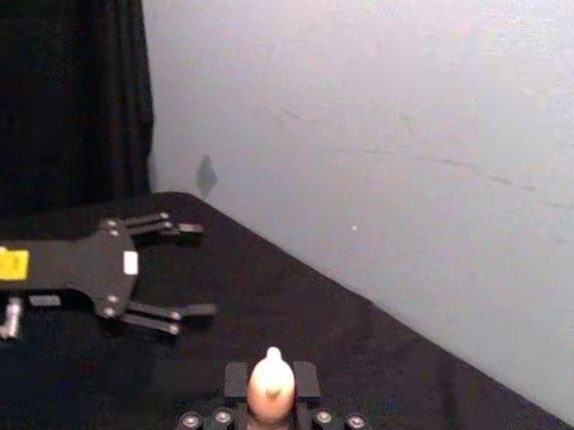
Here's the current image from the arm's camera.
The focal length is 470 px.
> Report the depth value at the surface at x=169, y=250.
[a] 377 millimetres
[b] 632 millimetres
b
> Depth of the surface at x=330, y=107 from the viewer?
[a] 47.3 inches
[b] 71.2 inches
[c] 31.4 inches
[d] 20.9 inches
d
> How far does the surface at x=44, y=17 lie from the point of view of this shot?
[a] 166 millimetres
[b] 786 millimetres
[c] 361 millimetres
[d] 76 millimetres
b
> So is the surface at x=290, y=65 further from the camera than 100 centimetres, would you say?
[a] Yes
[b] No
b
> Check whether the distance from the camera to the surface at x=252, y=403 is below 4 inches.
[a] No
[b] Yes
a
